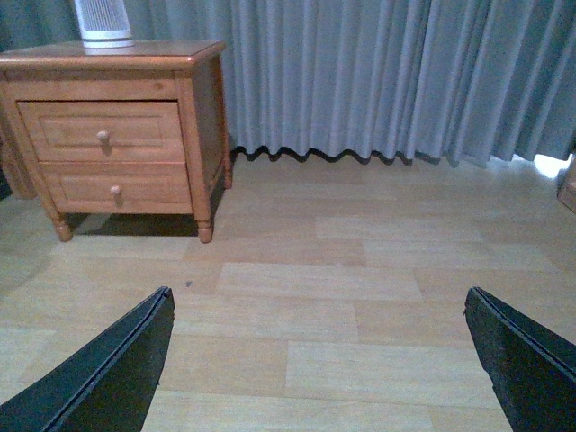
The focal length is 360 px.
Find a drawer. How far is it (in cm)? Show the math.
Pixel: (67, 130)
Edges: (28, 132), (180, 132)
Apparent size = 180 - 28 = 152 px
Actual size ≈ 34.6 cm
Depth = focal length * actual size / apparent size = 360 * 34.6 / 152 = 81.9 cm
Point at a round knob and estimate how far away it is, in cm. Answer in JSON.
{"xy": [103, 135], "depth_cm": 80.2}
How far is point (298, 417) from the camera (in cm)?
60.4
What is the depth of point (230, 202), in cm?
123.4
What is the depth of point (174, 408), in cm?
61.7
